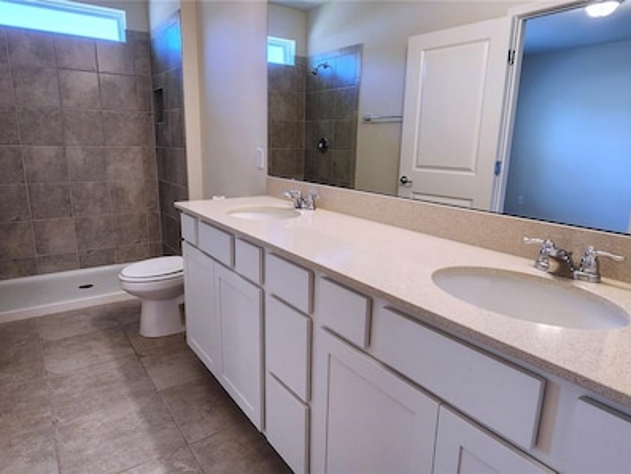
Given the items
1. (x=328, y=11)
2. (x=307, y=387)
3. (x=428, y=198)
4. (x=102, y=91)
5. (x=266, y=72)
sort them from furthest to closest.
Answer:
(x=102, y=91) → (x=266, y=72) → (x=328, y=11) → (x=428, y=198) → (x=307, y=387)

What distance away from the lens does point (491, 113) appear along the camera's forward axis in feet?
4.33

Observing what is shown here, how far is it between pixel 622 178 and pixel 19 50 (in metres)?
3.47

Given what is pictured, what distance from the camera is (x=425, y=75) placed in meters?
1.54

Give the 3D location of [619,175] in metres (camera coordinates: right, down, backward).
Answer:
(0.75, -0.15, -1.03)

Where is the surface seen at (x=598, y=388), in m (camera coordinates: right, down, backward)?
(0.40, 0.22, -0.59)

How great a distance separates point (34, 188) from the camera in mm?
3056

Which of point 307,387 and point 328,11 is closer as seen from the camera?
point 307,387

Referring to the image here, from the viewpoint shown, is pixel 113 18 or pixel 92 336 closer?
pixel 92 336

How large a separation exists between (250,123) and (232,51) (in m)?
0.42

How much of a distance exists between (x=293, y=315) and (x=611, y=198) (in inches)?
35.7

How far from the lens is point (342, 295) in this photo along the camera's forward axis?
106 cm

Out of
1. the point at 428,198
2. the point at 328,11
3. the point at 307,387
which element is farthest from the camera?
the point at 328,11

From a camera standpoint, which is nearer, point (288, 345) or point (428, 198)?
point (288, 345)

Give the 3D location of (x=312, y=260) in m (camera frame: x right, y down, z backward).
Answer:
(-0.01, 0.06, -1.15)

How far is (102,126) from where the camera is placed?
3174 mm

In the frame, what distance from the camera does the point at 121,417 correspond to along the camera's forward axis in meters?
1.78

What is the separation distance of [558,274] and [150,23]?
329cm

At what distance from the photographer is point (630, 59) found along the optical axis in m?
0.98

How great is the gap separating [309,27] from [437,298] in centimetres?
169

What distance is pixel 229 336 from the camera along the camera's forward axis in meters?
1.69

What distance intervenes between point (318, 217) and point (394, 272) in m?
0.84

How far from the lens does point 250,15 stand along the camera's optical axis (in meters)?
2.23
